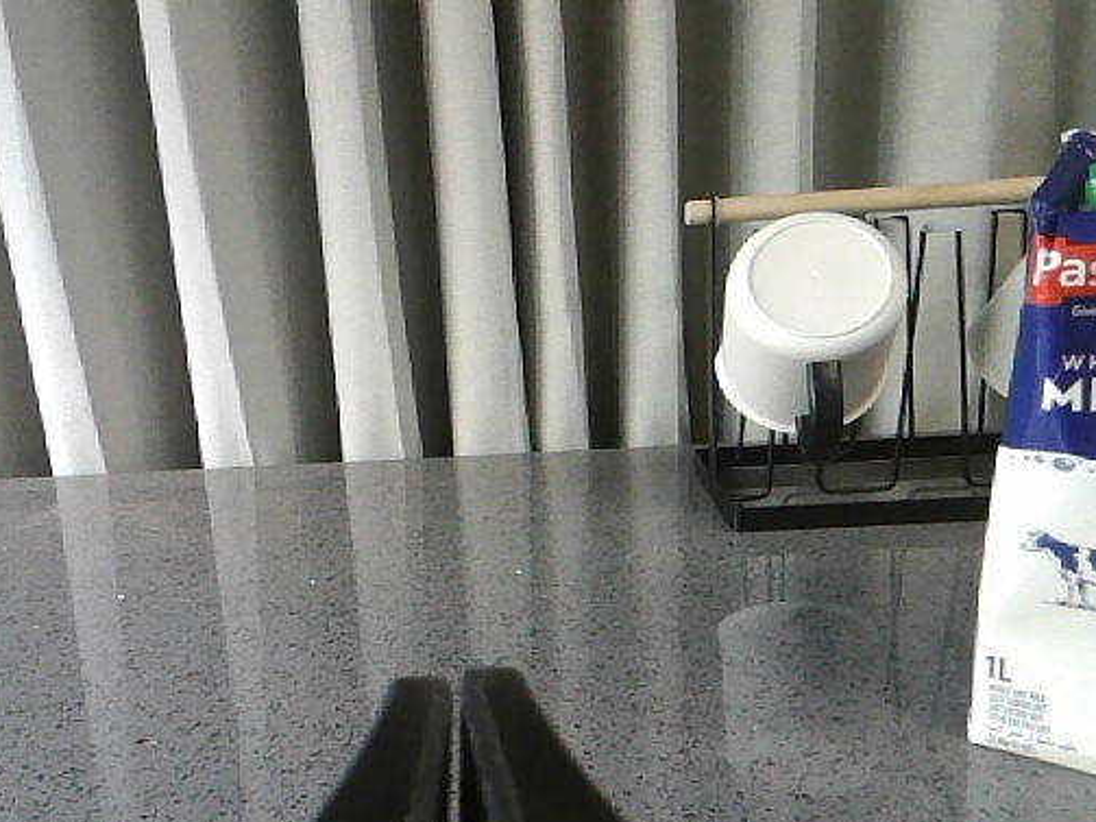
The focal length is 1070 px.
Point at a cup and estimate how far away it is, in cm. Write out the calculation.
Pixel: (813, 284)
Opposite edges: (780, 429), (835, 214)
Span in the image = sqrt((835 - 780)**2 + (429 - 214)**2) = 222 px
Actual span ~ 11.8 cm
Distance from the camera = focal length * actual span / span in the image = 1070 * 11.8 / 222 = 56.9 cm
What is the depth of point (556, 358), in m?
0.79
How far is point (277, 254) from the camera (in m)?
0.79
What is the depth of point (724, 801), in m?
0.35
